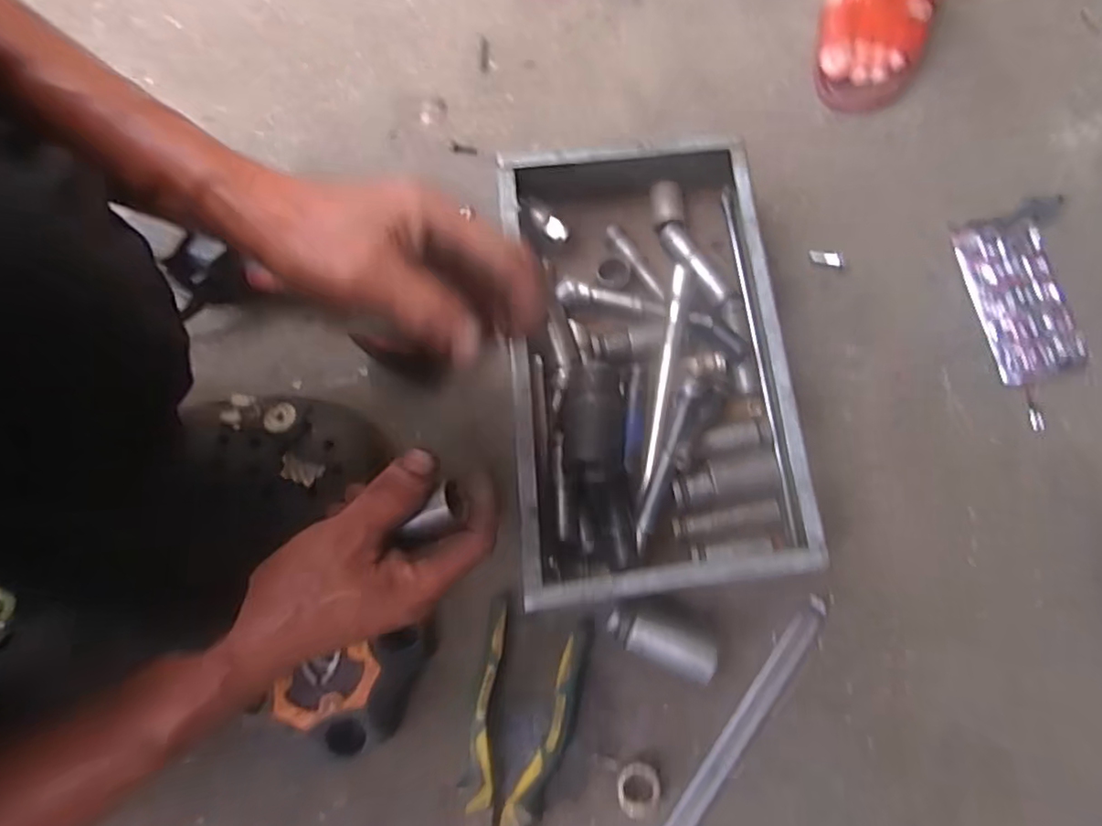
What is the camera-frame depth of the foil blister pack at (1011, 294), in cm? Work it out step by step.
Opposite edges: (987, 223), (1046, 380)
Physical span across the line of sight ≈ 14.4 cm
Span in the image = √((1046 − 987)² + (380 − 223)²) = 168 px
Focal length ≈ 640 px
Distance from the camera = focal length × physical span ÷ span in the image = 640 × 14.4 ÷ 168 = 54.9 cm
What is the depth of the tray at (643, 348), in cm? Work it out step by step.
Opposite edges: (640, 148), (670, 596)
Physical span across the line of sight ≈ 34.6 cm
Span in the image = √((670 − 640)² + (596 − 148)²) = 449 px
Distance from the camera = focal length × physical span ÷ span in the image = 640 × 34.6 ÷ 449 = 49.3 cm
